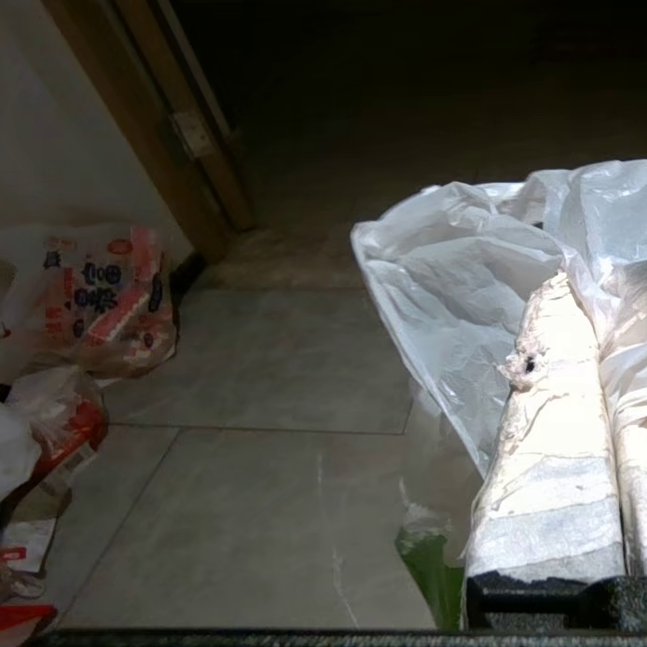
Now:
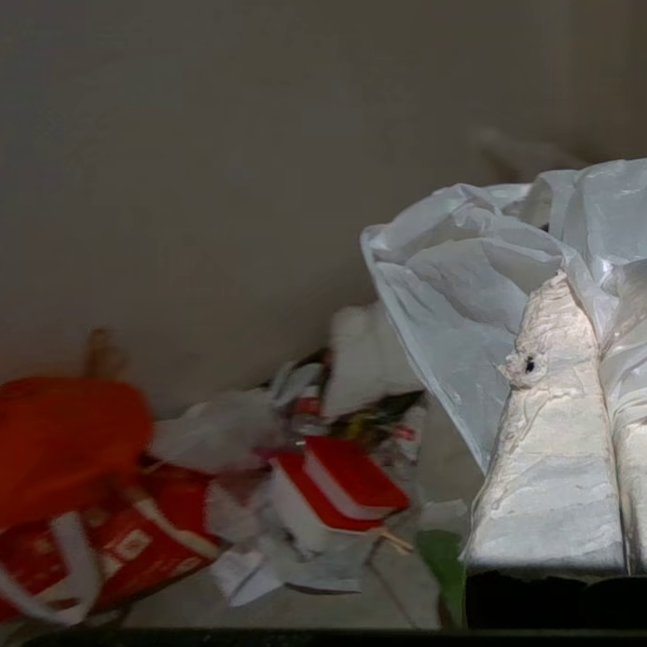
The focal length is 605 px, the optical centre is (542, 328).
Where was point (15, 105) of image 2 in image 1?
out of view
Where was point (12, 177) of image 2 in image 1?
out of view
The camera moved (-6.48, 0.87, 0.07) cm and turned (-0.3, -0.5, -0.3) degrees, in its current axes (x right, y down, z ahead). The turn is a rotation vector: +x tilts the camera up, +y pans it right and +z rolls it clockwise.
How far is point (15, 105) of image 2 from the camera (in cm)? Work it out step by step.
Same point in image 1: out of view, so can't triangulate
Depth by eye: about 60.3 cm
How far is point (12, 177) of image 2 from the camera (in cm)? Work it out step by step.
Same point in image 1: out of view, so can't triangulate
Depth by eye: about 63.8 cm
